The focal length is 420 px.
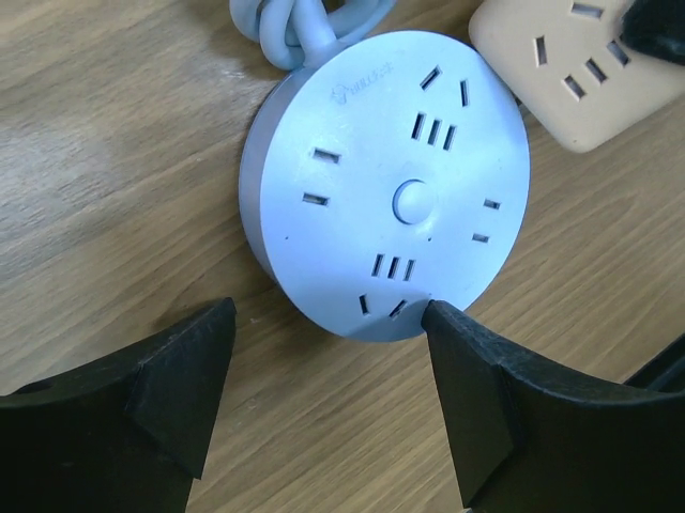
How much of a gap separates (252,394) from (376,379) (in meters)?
0.054

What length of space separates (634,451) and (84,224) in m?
0.144

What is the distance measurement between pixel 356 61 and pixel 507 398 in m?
0.093

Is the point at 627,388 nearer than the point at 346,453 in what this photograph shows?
Yes

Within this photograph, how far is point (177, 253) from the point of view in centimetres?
14.1

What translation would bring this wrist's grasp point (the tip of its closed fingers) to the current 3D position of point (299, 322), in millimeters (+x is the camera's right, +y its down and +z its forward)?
(-12, 7, 14)

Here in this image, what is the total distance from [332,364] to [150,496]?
3.67 inches

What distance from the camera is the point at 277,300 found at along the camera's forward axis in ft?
0.520

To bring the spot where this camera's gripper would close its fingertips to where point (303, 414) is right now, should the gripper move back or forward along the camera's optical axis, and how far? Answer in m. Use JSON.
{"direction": "forward", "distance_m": 0.025}

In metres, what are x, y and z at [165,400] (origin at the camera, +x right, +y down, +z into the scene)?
(-0.041, 0.032, 0.096)

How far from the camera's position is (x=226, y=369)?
145 millimetres

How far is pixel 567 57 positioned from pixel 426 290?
0.082m

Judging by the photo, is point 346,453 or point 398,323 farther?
point 346,453

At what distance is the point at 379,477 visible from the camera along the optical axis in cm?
19.8

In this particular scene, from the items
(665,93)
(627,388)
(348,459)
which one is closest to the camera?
(627,388)

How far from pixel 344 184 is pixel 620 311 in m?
0.203

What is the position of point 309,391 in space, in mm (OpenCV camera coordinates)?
(-15, 53, 173)

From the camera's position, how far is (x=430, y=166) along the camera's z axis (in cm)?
13.3

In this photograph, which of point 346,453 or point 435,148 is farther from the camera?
point 346,453

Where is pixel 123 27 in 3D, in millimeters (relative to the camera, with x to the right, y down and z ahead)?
(-65, -69, 120)

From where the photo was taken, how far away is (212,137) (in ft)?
0.448

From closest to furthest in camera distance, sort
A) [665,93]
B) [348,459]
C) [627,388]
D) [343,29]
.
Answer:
[627,388] < [665,93] < [343,29] < [348,459]

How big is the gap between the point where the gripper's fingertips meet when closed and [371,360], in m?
0.045

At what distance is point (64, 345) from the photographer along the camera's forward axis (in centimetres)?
13.4

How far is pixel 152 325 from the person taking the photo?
143mm

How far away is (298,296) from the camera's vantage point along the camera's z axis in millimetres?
128

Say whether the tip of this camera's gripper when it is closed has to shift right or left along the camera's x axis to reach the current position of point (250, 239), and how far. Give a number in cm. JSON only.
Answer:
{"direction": "left", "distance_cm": 2.5}
